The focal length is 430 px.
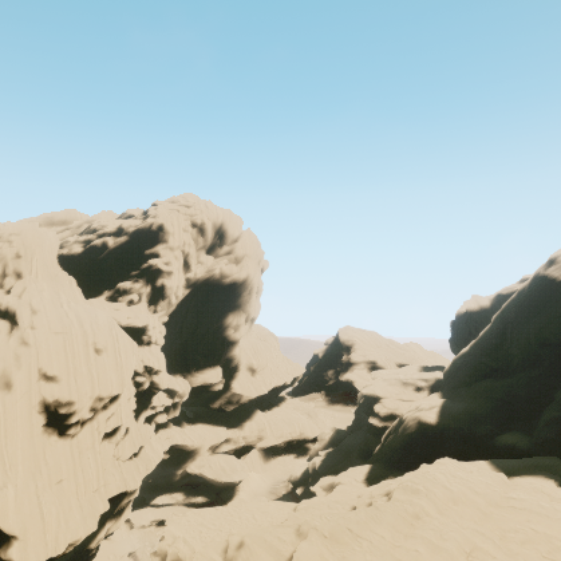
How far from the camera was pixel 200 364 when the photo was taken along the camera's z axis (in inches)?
2890

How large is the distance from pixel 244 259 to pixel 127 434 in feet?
110

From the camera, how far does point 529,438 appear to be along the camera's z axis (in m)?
37.7

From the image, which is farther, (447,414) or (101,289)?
(101,289)

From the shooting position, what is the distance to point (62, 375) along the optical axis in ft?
133

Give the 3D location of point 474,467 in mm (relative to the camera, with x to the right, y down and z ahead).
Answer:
(15288, 14931, 32324)

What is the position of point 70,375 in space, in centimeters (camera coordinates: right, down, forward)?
(-2056, 956, 4124)

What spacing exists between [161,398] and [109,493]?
2131cm

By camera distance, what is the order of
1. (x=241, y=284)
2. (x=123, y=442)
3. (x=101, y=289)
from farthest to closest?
(x=241, y=284)
(x=101, y=289)
(x=123, y=442)

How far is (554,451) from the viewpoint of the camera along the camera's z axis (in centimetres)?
3525

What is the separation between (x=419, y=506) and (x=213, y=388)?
177ft

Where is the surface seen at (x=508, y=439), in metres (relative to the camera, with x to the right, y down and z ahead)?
(20.86, 14.81, 37.87)

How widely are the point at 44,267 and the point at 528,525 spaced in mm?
53864

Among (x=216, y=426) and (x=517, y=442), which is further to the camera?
(x=216, y=426)

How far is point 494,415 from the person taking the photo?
4244cm

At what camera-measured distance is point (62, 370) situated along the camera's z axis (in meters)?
40.7

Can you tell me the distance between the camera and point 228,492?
64.4m

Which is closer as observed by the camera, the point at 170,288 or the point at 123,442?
the point at 123,442

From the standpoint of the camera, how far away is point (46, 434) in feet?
126

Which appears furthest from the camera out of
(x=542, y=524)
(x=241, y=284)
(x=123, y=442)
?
(x=241, y=284)

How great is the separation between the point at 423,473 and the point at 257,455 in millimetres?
48589

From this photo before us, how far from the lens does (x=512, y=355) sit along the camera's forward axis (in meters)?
48.1

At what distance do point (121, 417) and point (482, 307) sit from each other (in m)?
58.0
